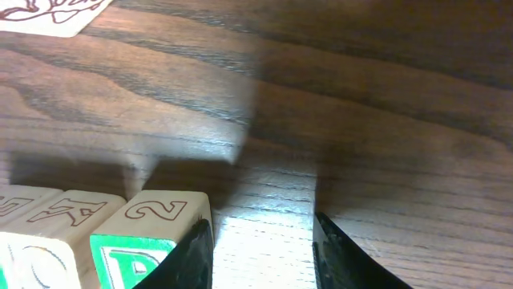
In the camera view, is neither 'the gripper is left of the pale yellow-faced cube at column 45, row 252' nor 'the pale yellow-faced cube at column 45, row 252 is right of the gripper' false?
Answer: no
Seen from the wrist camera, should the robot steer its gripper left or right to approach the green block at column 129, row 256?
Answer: left
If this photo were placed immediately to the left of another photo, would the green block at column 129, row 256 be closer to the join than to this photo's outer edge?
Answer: no
